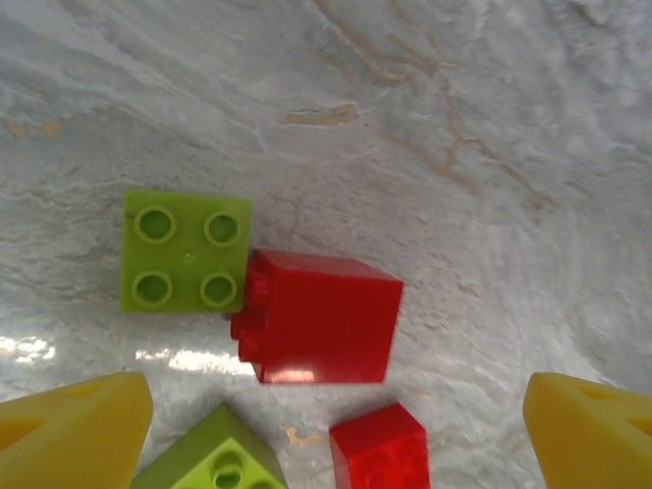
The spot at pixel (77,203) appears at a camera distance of 11.0 centimetres.
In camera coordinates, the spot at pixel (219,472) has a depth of 11.5 centimetres.
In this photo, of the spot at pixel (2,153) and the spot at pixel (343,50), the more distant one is the spot at pixel (343,50).
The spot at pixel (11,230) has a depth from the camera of 10.5 centimetres.
